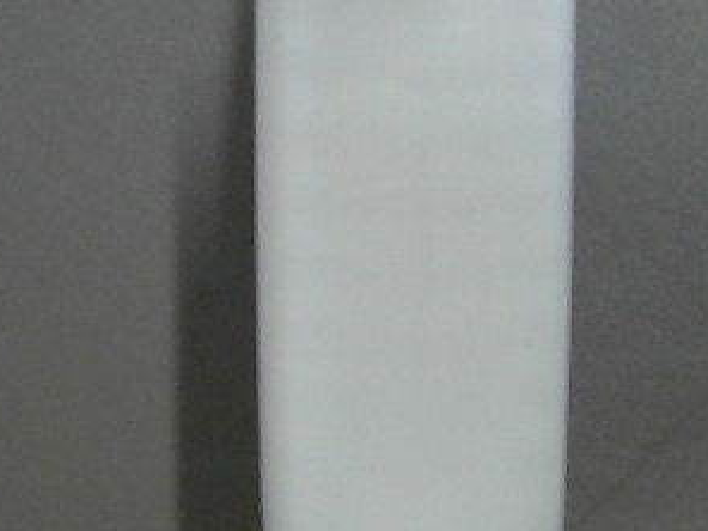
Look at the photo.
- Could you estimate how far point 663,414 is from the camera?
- 213 mm
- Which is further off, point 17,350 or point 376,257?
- point 17,350
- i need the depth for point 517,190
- 136 mm
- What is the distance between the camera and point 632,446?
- 213 mm
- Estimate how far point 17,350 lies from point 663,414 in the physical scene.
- 127 mm
